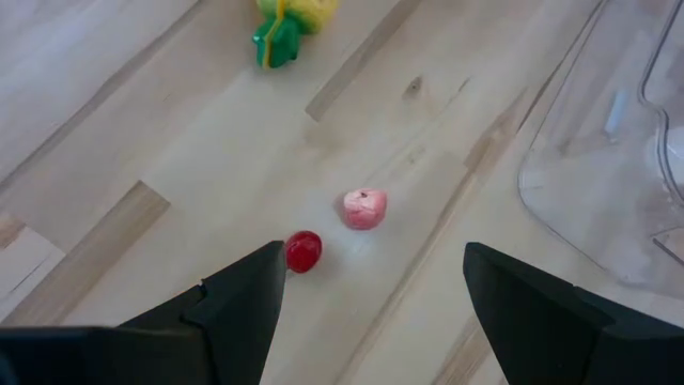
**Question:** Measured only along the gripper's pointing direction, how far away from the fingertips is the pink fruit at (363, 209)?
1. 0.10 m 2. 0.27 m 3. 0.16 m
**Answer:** 1

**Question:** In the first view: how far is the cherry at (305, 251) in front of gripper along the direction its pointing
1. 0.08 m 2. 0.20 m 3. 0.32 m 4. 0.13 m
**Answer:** 1

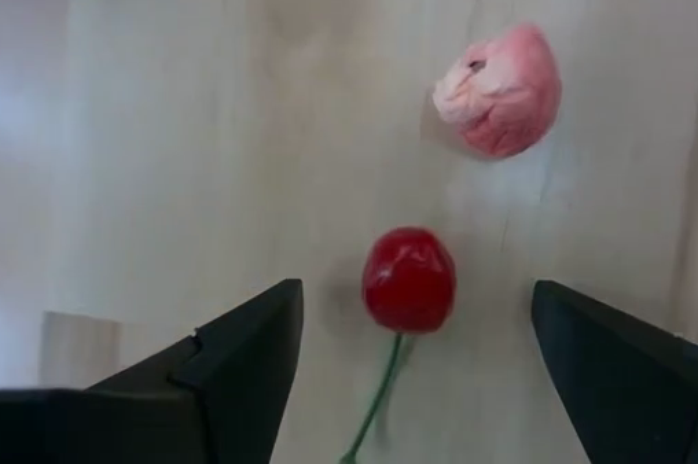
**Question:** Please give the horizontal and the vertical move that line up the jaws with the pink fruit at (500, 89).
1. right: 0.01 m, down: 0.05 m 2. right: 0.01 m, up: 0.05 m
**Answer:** 2

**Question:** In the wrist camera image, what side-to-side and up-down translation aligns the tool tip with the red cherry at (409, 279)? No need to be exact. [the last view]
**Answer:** left: 0.00 m, up: 0.01 m

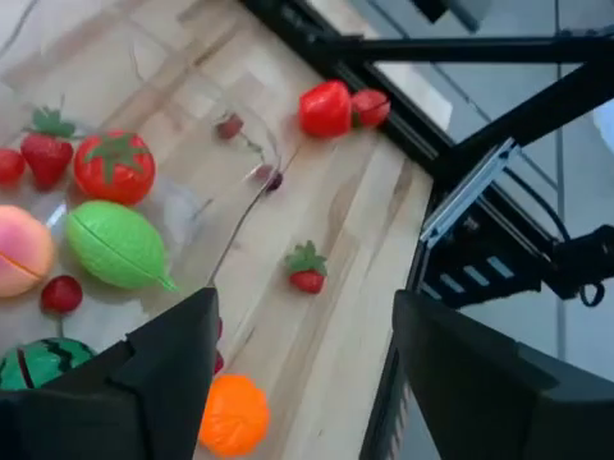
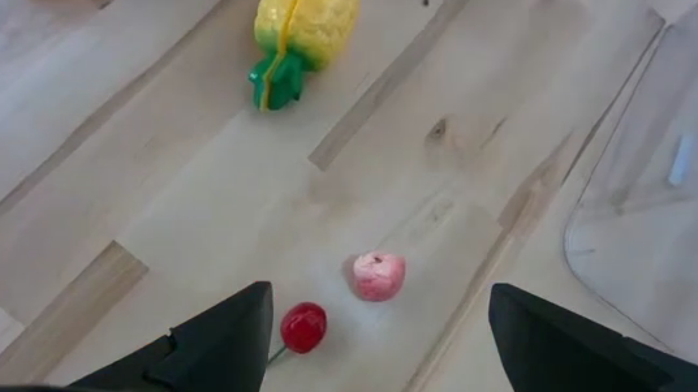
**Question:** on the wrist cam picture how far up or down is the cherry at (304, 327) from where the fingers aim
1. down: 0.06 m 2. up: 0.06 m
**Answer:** 1

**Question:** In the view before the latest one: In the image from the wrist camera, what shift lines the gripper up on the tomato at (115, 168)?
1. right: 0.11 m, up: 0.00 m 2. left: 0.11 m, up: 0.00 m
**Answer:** 2

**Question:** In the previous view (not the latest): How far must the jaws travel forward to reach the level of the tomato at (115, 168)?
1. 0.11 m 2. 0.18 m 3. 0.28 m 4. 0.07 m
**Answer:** 2

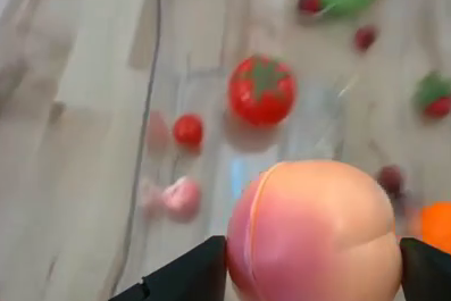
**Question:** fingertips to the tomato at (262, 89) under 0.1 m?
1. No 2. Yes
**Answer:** 1

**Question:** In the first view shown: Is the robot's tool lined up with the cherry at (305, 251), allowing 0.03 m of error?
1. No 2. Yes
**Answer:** 1

